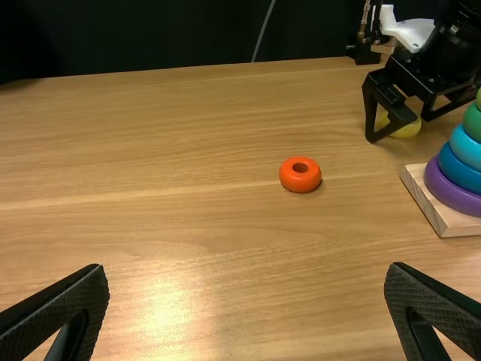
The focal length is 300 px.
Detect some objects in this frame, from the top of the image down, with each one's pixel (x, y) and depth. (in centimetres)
- ring stacking toy: [465, 148], 23.0 cm
- ring stacking toy: [458, 173], 23.9 cm
- orange toy ring: [297, 174], 29.5 cm
- ring stacking toy: [458, 198], 24.2 cm

